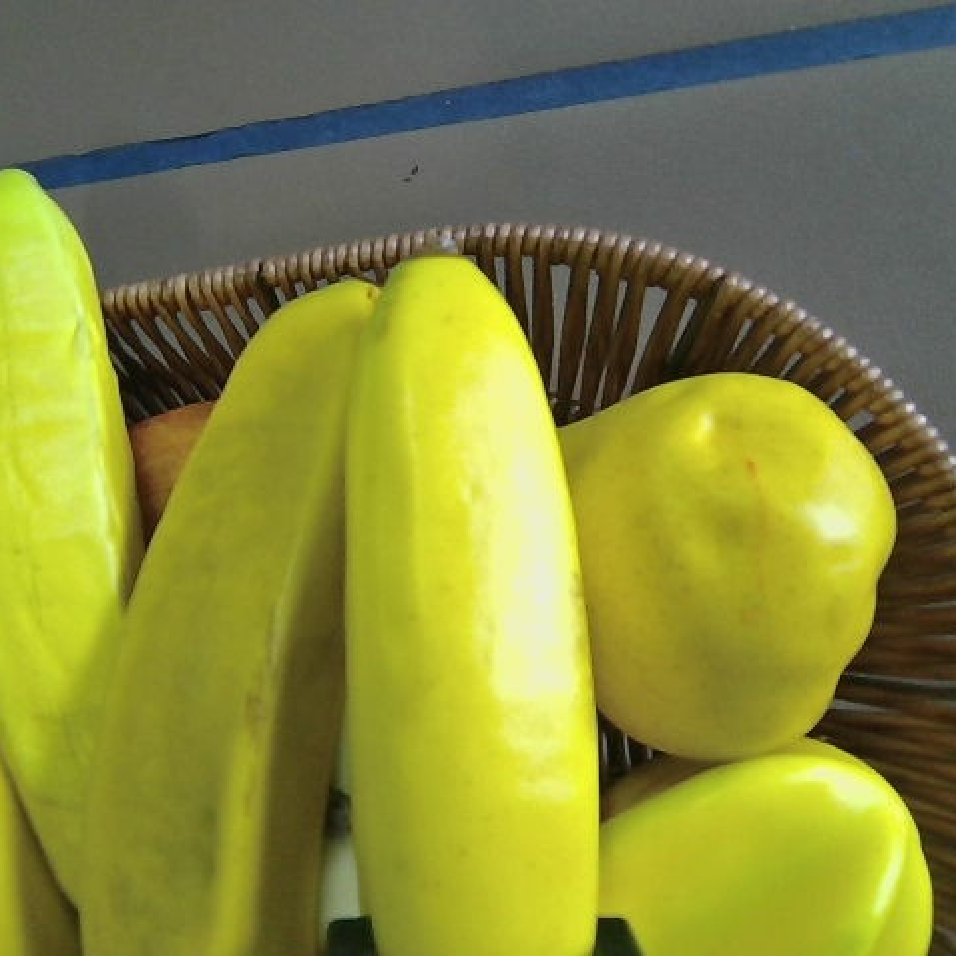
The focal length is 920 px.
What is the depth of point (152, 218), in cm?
28.4
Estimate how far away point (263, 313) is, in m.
0.231
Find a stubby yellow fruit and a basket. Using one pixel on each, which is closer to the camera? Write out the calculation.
Stubby yellow fruit: at (735, 512), depth ≈ 15.8 cm
Basket: at (620, 313), depth ≈ 21.5 cm
Comparison: 15.8 < 21.5
Answer: stubby yellow fruit
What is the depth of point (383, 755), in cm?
14.2
